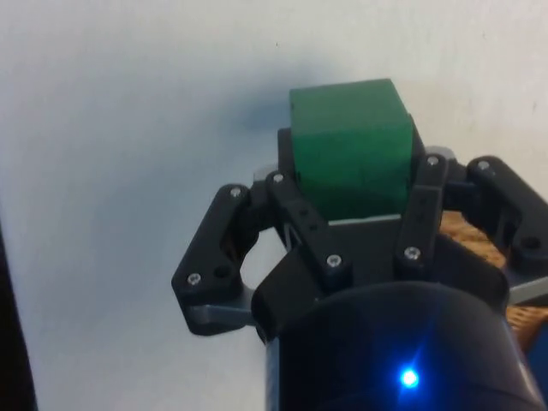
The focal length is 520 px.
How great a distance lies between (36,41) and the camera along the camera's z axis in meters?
0.289

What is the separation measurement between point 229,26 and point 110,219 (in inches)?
6.06

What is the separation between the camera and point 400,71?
0.986 feet

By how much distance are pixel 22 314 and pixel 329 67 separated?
0.972 feet

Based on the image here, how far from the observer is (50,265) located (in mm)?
378

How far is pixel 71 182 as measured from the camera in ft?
1.114

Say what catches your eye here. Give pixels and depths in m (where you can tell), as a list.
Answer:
- green block [350,145]
- white cloth [129,128]: 0.319 m

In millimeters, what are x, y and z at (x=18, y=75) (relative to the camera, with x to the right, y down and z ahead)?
(-147, -79, 300)

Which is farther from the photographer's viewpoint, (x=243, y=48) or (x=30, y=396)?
(x=30, y=396)

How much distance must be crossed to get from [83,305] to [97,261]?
4.6 cm

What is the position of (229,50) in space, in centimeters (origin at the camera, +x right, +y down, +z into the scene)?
(-2.6, -9.2, 29.2)

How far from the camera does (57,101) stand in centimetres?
30.8

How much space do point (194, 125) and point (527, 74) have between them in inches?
7.73

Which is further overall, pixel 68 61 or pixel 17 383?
pixel 17 383

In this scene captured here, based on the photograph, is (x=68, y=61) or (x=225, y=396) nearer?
(x=68, y=61)

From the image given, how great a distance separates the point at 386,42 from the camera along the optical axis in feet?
0.954

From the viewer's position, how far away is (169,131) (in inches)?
12.59

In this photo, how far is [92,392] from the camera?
455 millimetres
